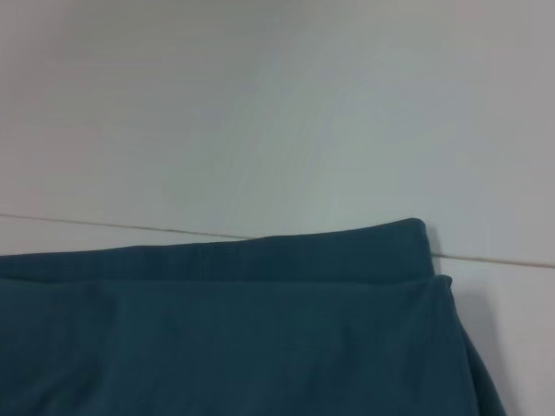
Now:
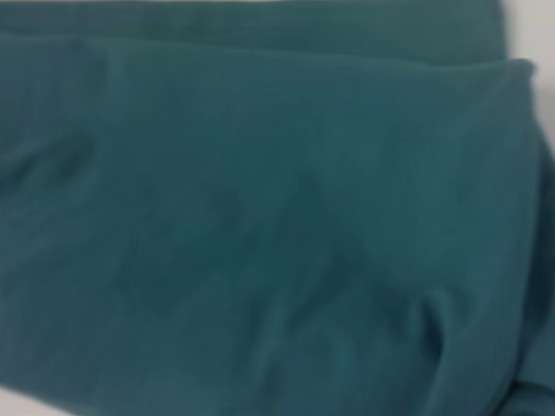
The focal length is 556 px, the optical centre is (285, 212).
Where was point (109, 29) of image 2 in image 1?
[110, 307]
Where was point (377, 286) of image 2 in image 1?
out of view
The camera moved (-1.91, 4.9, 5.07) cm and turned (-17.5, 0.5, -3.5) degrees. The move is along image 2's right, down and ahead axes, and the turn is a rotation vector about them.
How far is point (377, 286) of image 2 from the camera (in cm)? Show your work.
Match in image 1: out of view, so can't triangulate
Depth by eye ≈ 24.0 cm
